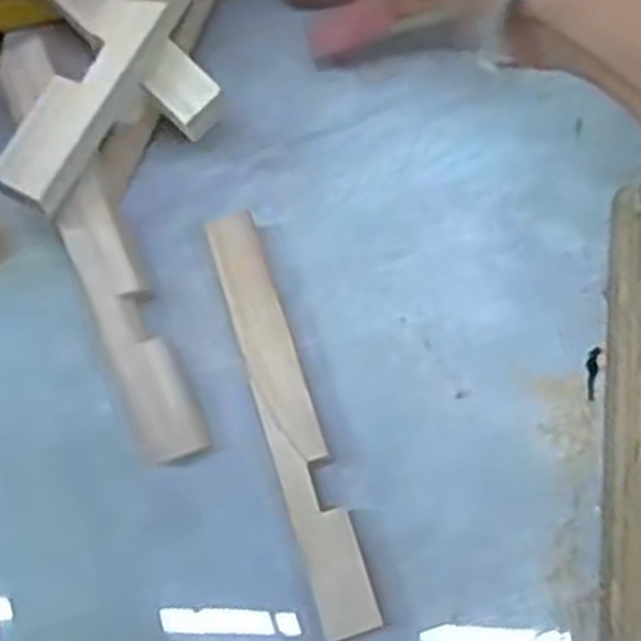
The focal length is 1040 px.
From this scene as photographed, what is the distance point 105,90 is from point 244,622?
183 millimetres

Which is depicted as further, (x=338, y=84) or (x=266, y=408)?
(x=338, y=84)

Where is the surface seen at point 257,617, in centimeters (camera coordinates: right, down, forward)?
(-2.1, 10.1, 35.6)

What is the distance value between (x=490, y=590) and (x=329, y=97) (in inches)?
7.68

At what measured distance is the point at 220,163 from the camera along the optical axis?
400 mm

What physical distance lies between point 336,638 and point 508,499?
77 mm

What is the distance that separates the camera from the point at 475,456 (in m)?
0.37

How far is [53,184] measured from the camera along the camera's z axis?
33.2 centimetres

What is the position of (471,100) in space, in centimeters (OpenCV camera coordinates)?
(5.9, -8.6, 40.4)

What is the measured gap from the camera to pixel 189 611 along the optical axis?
35.6 cm

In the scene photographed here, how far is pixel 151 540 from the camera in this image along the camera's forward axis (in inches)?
14.28

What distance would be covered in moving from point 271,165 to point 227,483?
0.401 ft

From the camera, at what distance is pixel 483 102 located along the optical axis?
404 millimetres

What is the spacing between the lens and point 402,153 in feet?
1.32

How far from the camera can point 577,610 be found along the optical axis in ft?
1.16

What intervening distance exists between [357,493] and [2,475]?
12.3 cm

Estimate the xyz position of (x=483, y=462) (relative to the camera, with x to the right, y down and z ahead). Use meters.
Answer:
(0.058, 0.050, 0.370)

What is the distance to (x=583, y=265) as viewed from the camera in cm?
38.7

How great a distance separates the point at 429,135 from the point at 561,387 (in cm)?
11.0

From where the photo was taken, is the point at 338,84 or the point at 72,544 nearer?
the point at 72,544
